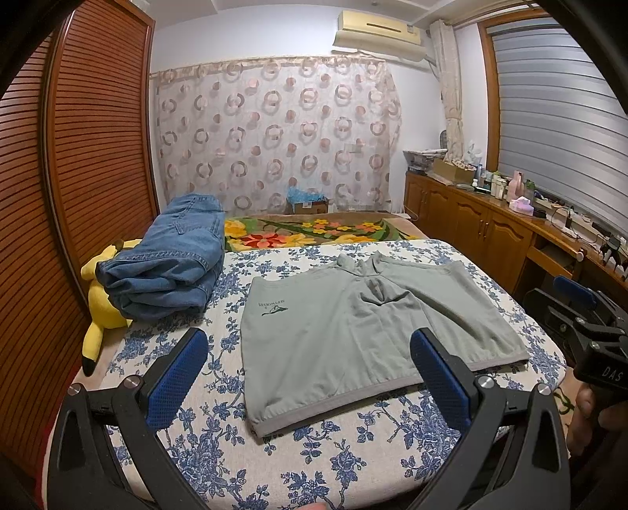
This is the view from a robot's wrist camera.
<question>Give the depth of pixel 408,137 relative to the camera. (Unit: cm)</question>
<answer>191.6</answer>
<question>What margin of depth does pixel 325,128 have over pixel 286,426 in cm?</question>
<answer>166.5</answer>
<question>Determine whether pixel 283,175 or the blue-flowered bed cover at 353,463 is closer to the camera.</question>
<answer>blue-flowered bed cover at 353,463</answer>
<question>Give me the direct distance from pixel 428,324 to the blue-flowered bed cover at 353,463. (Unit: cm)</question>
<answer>21.1</answer>
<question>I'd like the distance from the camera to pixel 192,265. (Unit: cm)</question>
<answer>30.7</answer>
